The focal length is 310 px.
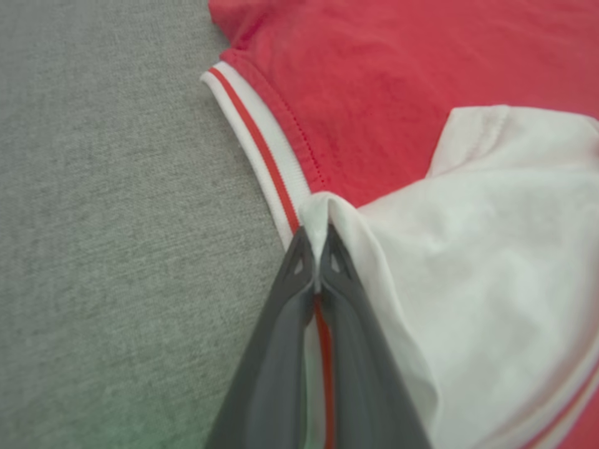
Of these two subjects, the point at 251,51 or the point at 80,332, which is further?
the point at 251,51

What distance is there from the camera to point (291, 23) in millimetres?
134

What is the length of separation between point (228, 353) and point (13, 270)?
2.80 inches

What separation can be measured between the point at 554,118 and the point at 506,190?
0.037 metres

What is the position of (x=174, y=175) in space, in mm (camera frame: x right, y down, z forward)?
(-44, -18, 108)

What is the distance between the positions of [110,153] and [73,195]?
0.019 metres

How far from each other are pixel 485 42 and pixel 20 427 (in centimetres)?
23.1

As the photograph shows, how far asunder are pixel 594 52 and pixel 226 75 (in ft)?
0.636

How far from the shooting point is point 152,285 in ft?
0.302

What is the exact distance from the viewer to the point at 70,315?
0.088 metres

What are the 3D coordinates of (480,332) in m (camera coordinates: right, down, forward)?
(0.051, 0.030, 0.085)

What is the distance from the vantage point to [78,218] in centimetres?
9.9

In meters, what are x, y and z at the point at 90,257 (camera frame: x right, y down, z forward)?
(-0.065, 0.010, 0.094)

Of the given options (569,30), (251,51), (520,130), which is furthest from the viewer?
(569,30)

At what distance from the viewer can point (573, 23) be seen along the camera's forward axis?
0.524 feet

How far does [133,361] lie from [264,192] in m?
0.062

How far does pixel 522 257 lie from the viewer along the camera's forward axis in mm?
94

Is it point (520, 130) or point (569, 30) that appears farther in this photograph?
point (569, 30)

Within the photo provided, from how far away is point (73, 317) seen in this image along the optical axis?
8.7 cm

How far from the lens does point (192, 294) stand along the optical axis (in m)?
0.092

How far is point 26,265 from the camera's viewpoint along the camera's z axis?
92mm

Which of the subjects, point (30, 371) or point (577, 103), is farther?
point (577, 103)

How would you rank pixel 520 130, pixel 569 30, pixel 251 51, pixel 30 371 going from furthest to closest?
pixel 569 30
pixel 251 51
pixel 520 130
pixel 30 371
